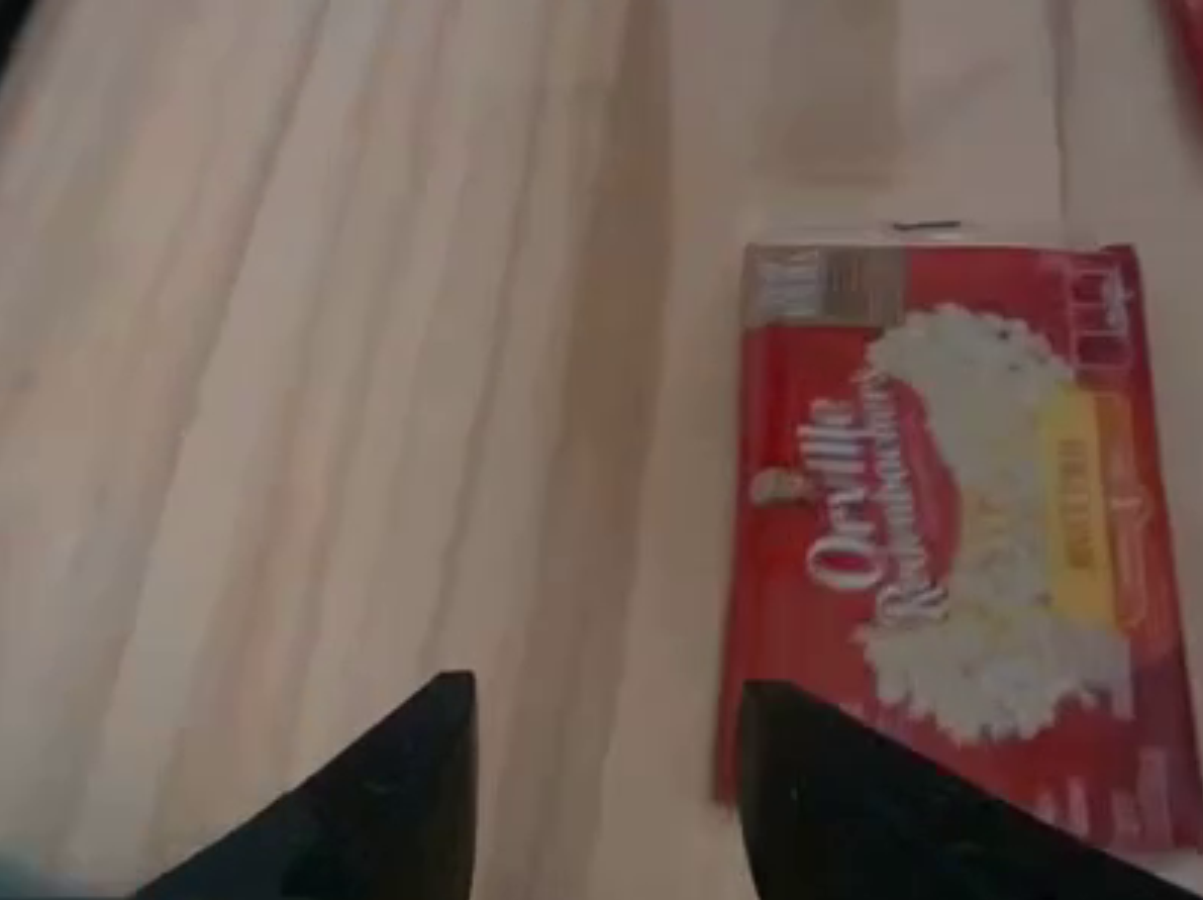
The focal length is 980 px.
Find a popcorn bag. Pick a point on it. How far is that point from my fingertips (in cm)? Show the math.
Where the fingertips would meet: pixel (622, 727), depth ≈ 11.0 cm
Popcorn bag: pixel (953, 550), depth ≈ 25.0 cm
Forward = object depth - fingertip depth = 25.0 - 11.0 = 14.0 cm
Right of the fingertips ≈ 9.7 cm
Down from the fingertips ≈ -2.1 cm
Distance = √(forward² + right² + down²) = √(14.0² + 9.7² + (-2.1)²) = 17.2 cm
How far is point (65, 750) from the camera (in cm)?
27.1
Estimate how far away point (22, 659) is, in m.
0.285
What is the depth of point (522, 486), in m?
0.279
